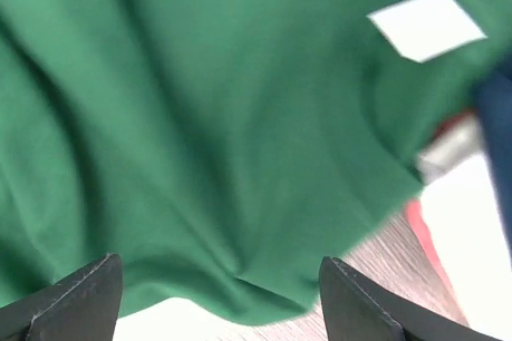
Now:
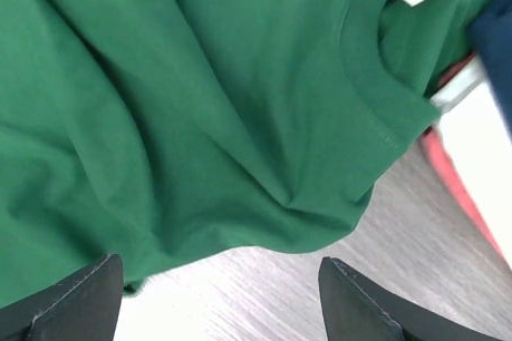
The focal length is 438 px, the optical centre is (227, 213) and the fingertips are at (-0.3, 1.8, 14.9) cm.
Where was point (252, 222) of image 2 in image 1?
[196, 283]
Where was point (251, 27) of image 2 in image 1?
[216, 52]
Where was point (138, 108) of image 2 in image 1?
[77, 134]
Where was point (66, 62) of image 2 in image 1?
out of view
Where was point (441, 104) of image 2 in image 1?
[429, 167]
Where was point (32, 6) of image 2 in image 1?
out of view
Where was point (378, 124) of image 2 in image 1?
[351, 196]
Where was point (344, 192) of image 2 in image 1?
[301, 269]
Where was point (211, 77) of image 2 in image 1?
[164, 113]
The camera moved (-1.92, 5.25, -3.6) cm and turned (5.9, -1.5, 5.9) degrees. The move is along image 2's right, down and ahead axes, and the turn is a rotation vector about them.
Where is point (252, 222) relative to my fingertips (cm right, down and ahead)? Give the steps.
In image 1: (196, 283)
Lens distortion: small
With the camera's turn undone = (196, 283) rotated by (-5.9, 1.5, -5.9) degrees = (217, 332)
Parallax in y = 332 − 222 = 110 px
Pixels from centre = 332 − 213 = 119 px
Depth = (focal length × move down − pixels from centre × move ahead) ÷ parallax = (438 × 5.25 − 119 × (-3.6)) ÷ 110 = (2299.5 − (-428.4)) ÷ 110 = 2727.9 ÷ 110 = 24.8 cm
Right of the camera = (x − centre x) × depth ÷ focal length = (252 − 227) × 24.8 ÷ 438 = 1.4 cm
Down from the camera = (y − centre y) × depth ÷ focal length = (222 − 213) × 24.8 ÷ 438 = 0.5 cm
Offset = (right, down, depth) − fingertips = (1.4, 0.5, 24.8) − (-0.3, 1.8, 14.9) = (1.7, -1.3, 9.9) cm
If I closed now, would that point be between the fingertips? no
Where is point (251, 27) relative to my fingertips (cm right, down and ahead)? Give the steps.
In image 1: (216, 52)
Lens distortion: small
With the camera's turn undone = (216, 52) rotated by (-5.9, 1.5, -5.9) degrees = (214, 103)
Parallax in y = 103 − 27 = 76 px
Pixels from centre = 103 − 213 = -110 px
Depth = (focal length × move down − pixels from centre × move ahead) ÷ parallax = (438 × 5.25 − (-110) × (-3.6)) ÷ 76 = (2299.5 − 396) ÷ 76 = 1903.5 ÷ 76 = 25.0 cm
Right of the camera = (x − centre x) × depth ÷ focal length = (251 − 227) × 25.0 ÷ 438 = 1.4 cm
Down from the camera = (y − centre y) × depth ÷ focal length = (27 − 213) × 25.0 ÷ 438 = -10.6 cm
Offset = (right, down, depth) − fingertips = (1.4, -10.6, 25.0) − (-0.3, 1.8, 14.9) = (1.7, -12.4, 10.1) cm
If I closed now, would that point be between the fingertips? no
